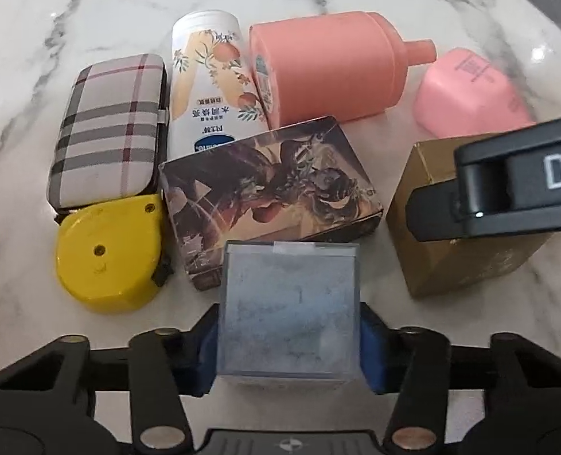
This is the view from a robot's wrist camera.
Prompt: For this photo, is the dark illustrated card box at (271, 189) or the gold box at (460, 263) closer to the camera?
Response: the gold box

Prompt: As seen in the photo, which lies farther from the camera: the plaid case at (110, 138) or the yellow tape measure at (110, 253)?
Response: the plaid case

Prompt: whats closer to the camera the white printed tube at (207, 81) or the large salmon bottle at (334, 70)
Response: the large salmon bottle

